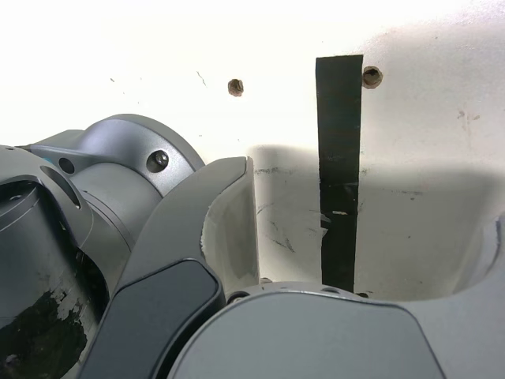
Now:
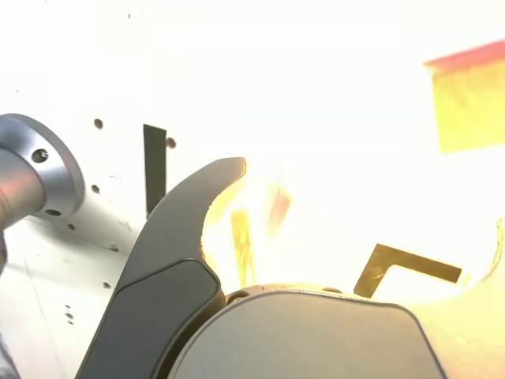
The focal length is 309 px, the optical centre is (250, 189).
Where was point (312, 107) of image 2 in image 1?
out of view
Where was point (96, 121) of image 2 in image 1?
[232, 84]
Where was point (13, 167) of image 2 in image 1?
[125, 184]
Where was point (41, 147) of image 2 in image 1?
[157, 148]
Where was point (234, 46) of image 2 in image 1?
out of view
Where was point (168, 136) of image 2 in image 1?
[366, 65]
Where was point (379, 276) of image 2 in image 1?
out of view
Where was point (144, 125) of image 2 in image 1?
[318, 60]
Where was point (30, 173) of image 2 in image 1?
[147, 188]
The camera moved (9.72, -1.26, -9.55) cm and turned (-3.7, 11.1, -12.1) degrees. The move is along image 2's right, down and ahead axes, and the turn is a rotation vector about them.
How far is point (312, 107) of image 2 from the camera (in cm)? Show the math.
In image 1: out of view, so can't triangulate
Estimated depth ≈ 19.3 cm
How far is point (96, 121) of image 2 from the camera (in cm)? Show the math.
In image 1: (232, 84)
Lens distortion: small
With the camera's turn undone = (232, 84) rotated by (3.7, -11.1, 12.1) degrees = (196, 50)
Shift in x = 196 − 96 = 100 px
Pixels from centre = 196 − 250 = -54 px
Depth = (focal length × move right − pixels from centre × move ahead) / shift = (309 × 9.72 − (-54) × (-9.55)) / 100 = (3003.48 − 515.7) / 100 = 2487.78 / 100 = 24.9 cm
